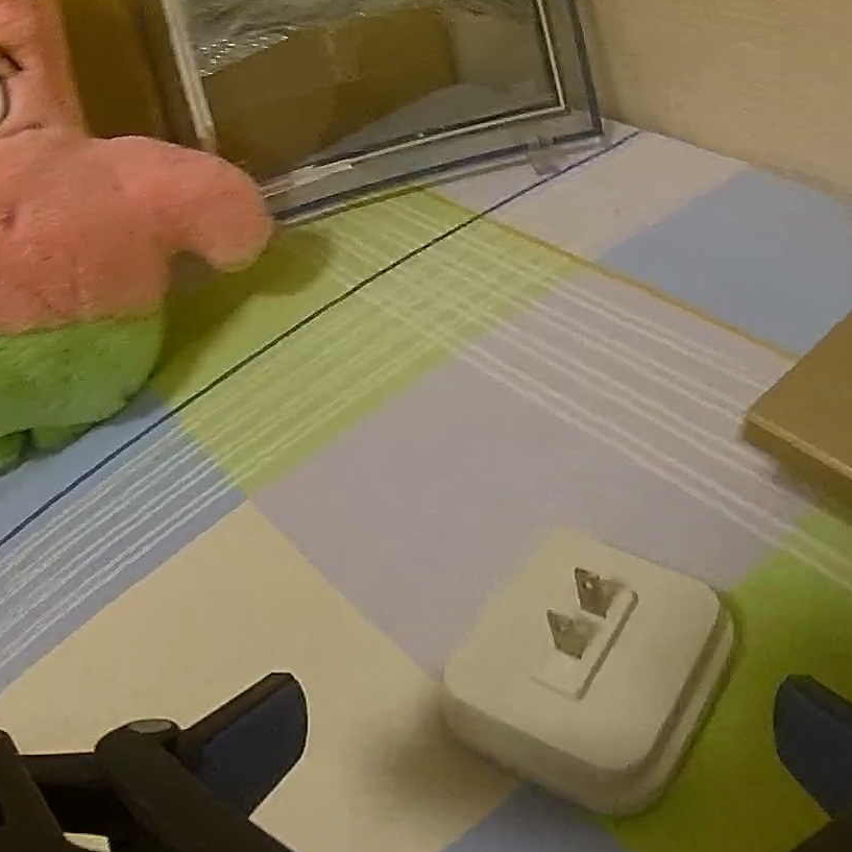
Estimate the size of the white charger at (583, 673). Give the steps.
Actual size ≈ 6.2 cm
Edge pixels: (532, 779), (640, 558)
Size in pixels = √((640 - 532)² + (779 - 558)²) = 246 px
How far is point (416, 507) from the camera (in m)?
0.256
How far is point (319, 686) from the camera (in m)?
0.219
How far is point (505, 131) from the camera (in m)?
0.376
